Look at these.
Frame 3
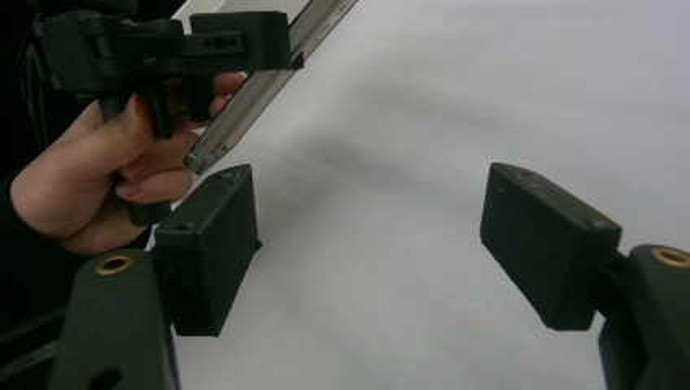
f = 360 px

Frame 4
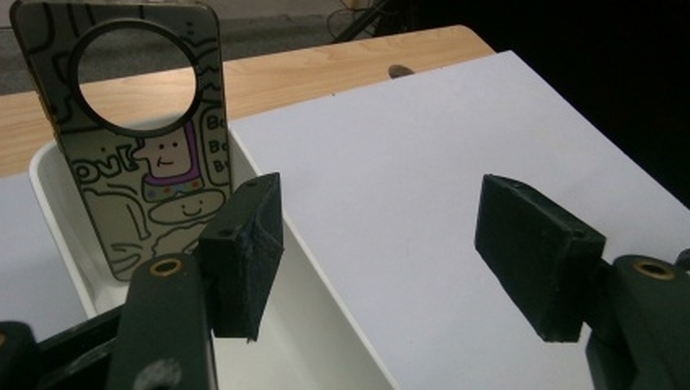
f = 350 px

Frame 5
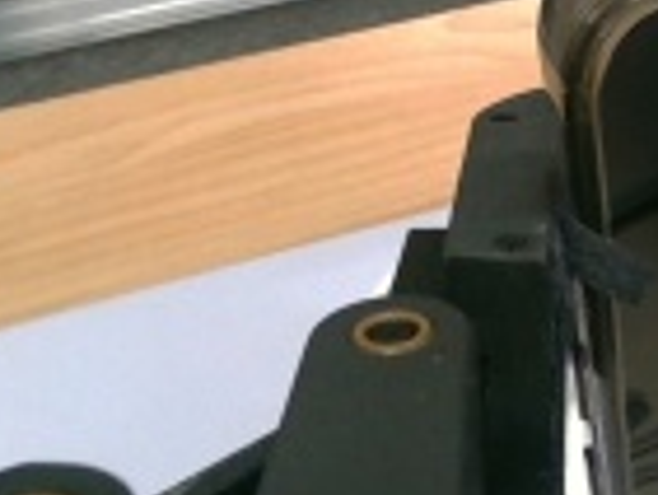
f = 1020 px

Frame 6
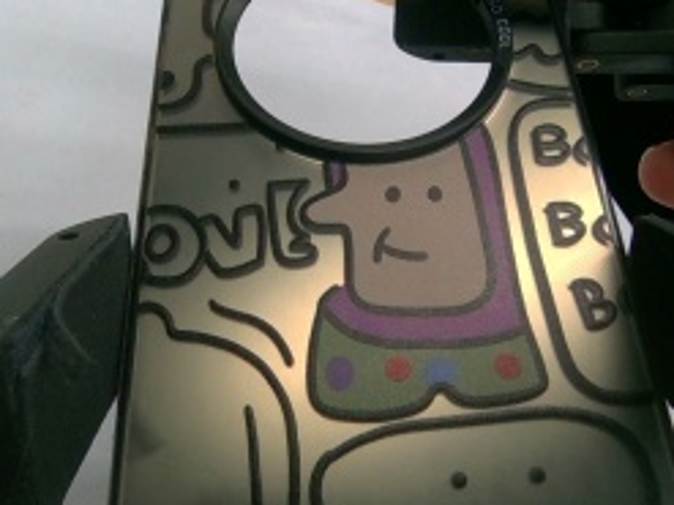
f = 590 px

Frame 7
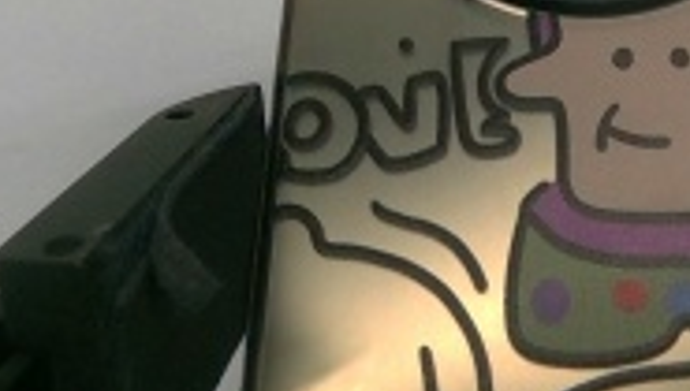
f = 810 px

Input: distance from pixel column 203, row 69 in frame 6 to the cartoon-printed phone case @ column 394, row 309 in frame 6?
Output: About 5.2cm
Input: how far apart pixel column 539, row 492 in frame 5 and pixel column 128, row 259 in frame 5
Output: About 31.5cm
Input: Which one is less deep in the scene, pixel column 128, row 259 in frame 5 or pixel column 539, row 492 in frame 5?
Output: Pixel column 539, row 492 in frame 5
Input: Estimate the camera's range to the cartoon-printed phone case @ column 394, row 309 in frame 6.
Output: About 8.7cm
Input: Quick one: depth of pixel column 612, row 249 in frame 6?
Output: About 9.3cm
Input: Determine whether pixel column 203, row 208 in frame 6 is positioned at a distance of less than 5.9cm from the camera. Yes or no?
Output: No
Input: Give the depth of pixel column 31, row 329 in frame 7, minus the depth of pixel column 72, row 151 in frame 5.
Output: -34.0cm
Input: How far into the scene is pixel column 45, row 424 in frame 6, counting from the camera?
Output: About 7.0cm
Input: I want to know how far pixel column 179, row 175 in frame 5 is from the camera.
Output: About 40.0cm
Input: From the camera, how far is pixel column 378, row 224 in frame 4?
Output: About 32.8cm
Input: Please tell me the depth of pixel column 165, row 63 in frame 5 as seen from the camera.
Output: About 126.5cm
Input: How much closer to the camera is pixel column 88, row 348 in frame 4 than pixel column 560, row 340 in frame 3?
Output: 9.5cm
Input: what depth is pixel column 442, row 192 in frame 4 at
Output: About 37.7cm
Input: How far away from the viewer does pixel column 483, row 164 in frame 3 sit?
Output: About 21.9cm
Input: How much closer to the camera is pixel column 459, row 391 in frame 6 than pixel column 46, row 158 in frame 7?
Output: 9.4cm
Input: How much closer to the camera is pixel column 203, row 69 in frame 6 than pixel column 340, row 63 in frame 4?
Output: 38.0cm
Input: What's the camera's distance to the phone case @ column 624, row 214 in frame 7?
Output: About 7.7cm
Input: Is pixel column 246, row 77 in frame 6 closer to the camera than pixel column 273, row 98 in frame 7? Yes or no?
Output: No
